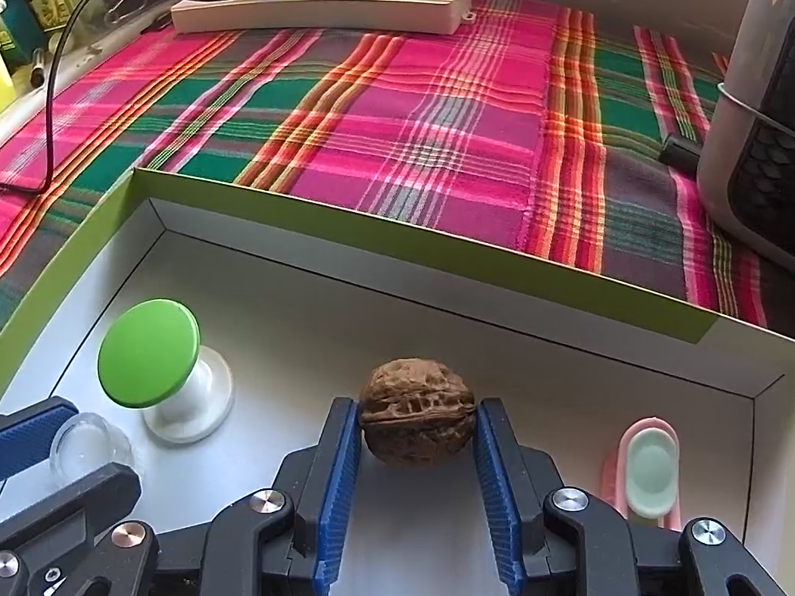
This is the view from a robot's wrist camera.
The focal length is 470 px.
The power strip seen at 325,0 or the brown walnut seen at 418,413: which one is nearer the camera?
The brown walnut, it seems.
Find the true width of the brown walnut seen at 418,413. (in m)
0.028 m
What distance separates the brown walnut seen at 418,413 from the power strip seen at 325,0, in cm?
About 30.6 cm.
